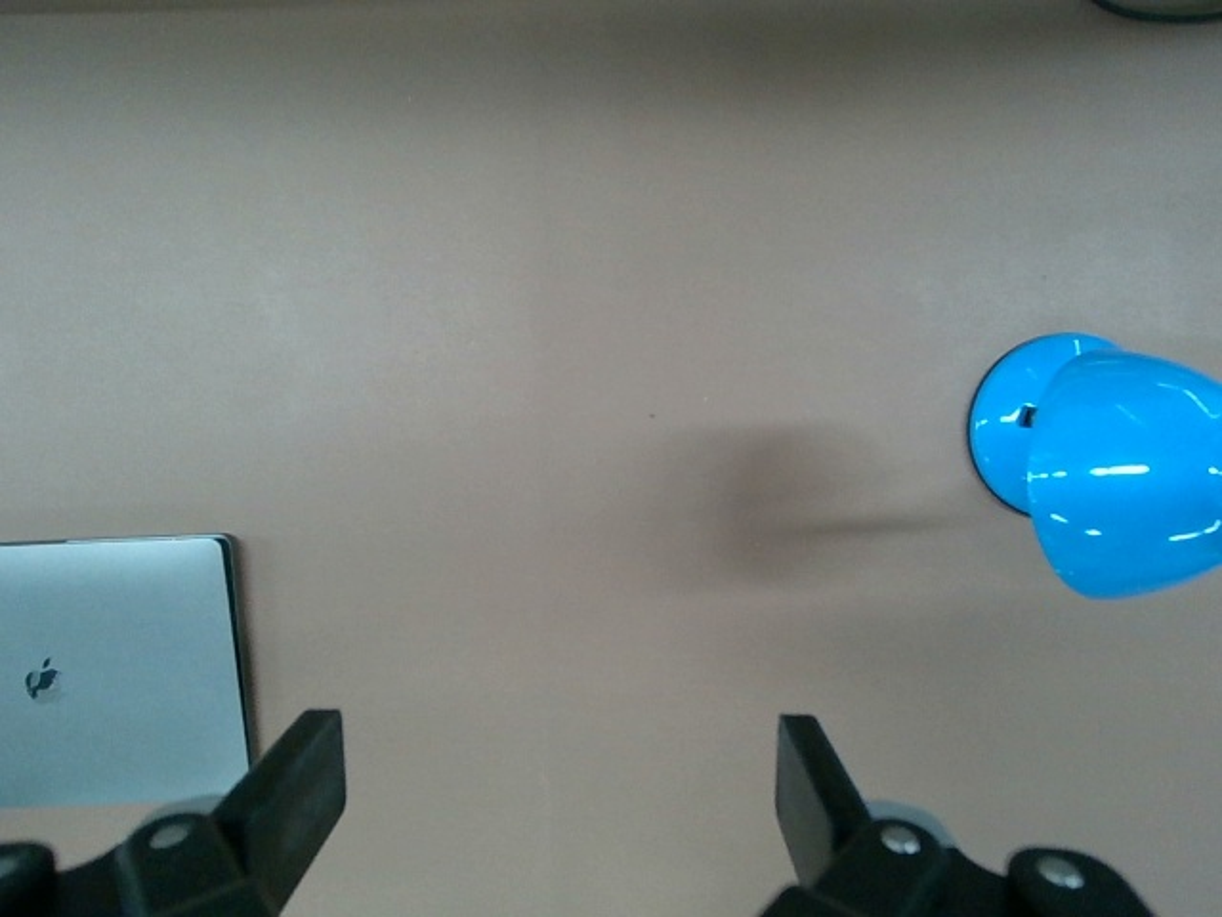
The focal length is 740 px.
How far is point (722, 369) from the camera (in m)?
0.559
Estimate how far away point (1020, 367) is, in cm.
55.0
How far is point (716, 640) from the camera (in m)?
0.577
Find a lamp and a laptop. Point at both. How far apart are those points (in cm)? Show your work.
Lamp: at (1093, 438), depth: about 32.3 cm
Laptop: at (121, 635), depth: about 56.6 cm
Gap in the image plane: about 61.1 cm
Depth gap = 56.6 - 32.3 = 24.3 cm
Distance = sqrt(gap in the image plane^2 + depth gap^2) = sqrt(61.1^2 + 24.3^2) = 65.8 cm
